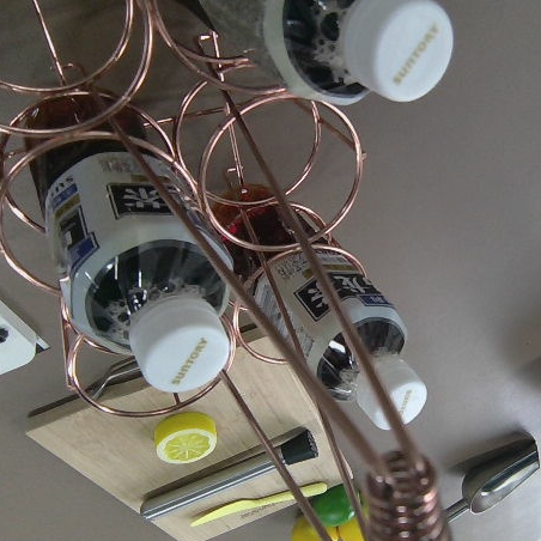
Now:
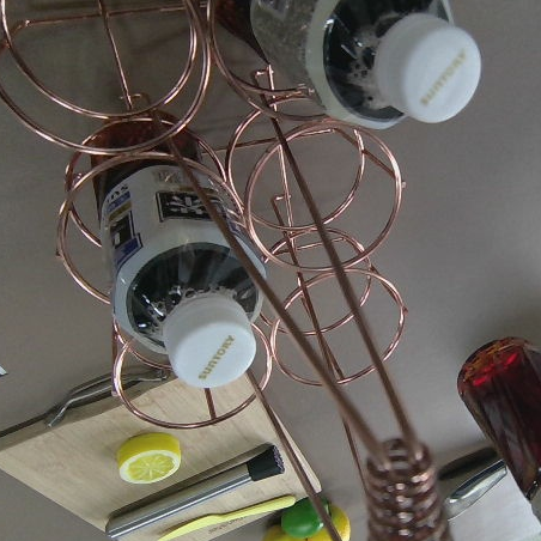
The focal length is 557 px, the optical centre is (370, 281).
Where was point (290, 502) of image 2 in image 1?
[321, 489]
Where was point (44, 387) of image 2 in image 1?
[85, 362]
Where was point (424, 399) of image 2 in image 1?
[457, 386]
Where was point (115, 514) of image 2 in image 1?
[150, 495]
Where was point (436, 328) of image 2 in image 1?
[472, 312]
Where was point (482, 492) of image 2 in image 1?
[514, 486]
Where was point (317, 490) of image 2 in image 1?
[349, 477]
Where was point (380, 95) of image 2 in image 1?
moved
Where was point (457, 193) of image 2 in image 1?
[498, 169]
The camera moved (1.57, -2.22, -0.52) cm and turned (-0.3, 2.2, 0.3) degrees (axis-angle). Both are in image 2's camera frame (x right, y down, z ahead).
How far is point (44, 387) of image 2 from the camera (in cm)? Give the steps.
Match in image 1: (85, 362)
Lens distortion: small
Corrected for the turn = (85, 362) rotated by (0.3, -2.2, -0.3) degrees = (58, 362)
Shift in y = 362 - 387 = -25 px
Pixels from centre = 362 - 281 = 81 px
Depth = (focal length * move down - pixels from centre * move ahead) / shift = (557 * (-2.22) - 81 * (-0.52)) / (-25) = (-1236.54 - (-42.12)) / (-25) = -1194.42 / (-25) = 47.8 cm
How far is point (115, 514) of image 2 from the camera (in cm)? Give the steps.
Match in image 1: (150, 495)
Lens distortion: small
Corrected for the turn = (150, 495) rotated by (0.3, -2.2, -0.3) degrees = (127, 496)
Shift in y = 496 - 514 = -18 px
Pixels from centre = 496 - 281 = 215 px
Depth = (focal length * move down - pixels from centre * move ahead) / shift = (557 * (-2.22) - 215 * (-0.52)) / (-18) = (-1236.54 - (-111.8)) / (-18) = -1124.74 / (-18) = 62.5 cm
